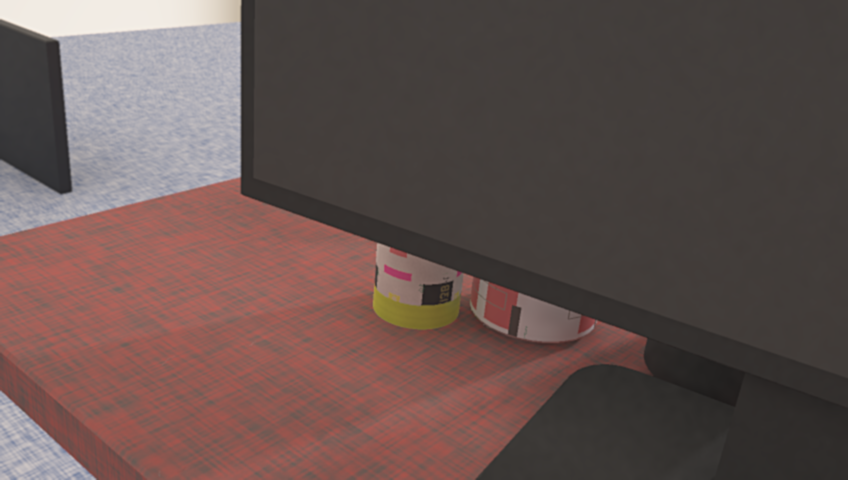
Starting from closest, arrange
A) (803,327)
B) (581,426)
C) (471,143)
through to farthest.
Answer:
(803,327)
(471,143)
(581,426)

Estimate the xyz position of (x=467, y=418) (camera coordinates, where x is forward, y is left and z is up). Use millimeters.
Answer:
(386, -20, -84)

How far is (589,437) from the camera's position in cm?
36.4

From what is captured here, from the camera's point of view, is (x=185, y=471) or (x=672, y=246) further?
(x=185, y=471)

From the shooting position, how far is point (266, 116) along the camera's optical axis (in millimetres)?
384

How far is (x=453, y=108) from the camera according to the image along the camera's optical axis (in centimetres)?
32.9

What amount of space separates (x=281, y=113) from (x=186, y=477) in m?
0.16

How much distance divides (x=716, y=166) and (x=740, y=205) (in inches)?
0.61

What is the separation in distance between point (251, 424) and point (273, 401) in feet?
0.06

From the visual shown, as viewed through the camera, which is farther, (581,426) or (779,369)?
(581,426)

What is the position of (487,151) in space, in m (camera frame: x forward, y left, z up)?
(0.327, -0.025, 0.035)

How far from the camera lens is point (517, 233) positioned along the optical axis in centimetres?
33.1

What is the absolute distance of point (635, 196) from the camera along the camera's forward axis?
29.9 centimetres

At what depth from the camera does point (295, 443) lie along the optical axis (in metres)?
0.36

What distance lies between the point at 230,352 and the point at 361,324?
7.5 cm

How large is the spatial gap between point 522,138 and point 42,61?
2.51 meters

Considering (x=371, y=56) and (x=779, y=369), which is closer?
(x=779, y=369)

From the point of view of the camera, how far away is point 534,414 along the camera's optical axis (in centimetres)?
37.9

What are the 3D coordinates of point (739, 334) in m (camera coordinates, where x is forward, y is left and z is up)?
(0.294, -0.113, -0.034)

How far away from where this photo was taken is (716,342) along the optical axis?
300mm

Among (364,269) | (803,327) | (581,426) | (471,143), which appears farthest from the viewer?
(364,269)

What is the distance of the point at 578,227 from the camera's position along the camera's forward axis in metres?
0.32

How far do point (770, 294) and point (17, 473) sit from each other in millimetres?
1506
